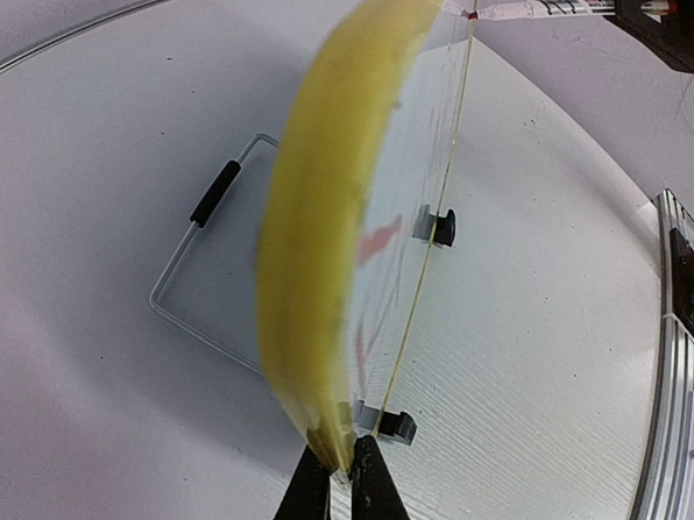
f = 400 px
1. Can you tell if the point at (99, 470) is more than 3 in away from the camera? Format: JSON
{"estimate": true}
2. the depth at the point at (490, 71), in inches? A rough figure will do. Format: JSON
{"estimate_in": 20}
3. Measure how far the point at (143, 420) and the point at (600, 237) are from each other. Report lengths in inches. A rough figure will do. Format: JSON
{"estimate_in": 19}
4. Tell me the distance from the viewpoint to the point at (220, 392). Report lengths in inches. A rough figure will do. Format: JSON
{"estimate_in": 8}
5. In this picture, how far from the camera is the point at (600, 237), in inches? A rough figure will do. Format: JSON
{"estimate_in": 16}
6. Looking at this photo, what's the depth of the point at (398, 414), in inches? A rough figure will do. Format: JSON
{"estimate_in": 9}
